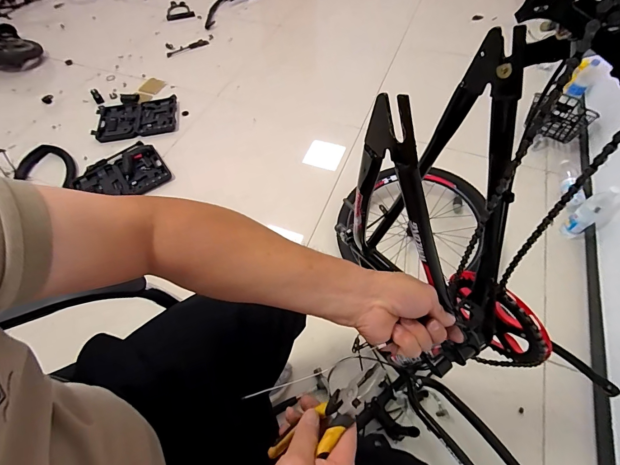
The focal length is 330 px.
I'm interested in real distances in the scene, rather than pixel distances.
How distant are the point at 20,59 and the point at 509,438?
2.637m

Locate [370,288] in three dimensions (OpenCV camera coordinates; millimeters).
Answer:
(63, 59, 353)

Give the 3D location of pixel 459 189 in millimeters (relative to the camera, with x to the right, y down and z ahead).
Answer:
(543, -159, 1215)

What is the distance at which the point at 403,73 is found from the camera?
7.589ft

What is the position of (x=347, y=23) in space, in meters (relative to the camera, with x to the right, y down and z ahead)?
(0.262, -1.492, 2.343)

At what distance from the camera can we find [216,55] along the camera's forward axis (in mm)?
1981

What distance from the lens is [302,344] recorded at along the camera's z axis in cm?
83.8

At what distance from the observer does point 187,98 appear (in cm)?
169.0

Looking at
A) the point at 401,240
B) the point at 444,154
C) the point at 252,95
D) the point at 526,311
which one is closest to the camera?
the point at 526,311

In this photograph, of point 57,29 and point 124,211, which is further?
point 57,29

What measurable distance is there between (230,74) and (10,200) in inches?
73.54

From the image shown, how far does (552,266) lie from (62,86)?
2.359 meters

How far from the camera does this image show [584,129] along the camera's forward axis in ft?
4.647

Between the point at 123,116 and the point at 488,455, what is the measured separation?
187.3 centimetres

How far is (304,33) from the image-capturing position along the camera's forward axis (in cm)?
226.9

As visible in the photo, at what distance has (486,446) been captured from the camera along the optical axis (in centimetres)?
84.4

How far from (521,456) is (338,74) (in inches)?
89.73

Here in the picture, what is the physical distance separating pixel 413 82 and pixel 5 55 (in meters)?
2.422

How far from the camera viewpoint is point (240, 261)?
325 millimetres

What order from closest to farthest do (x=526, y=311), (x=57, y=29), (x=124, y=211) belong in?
(x=124, y=211) < (x=526, y=311) < (x=57, y=29)

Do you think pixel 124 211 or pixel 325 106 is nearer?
pixel 124 211

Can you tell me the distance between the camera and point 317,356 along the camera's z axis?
3.056 feet

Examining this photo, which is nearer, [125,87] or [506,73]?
[506,73]
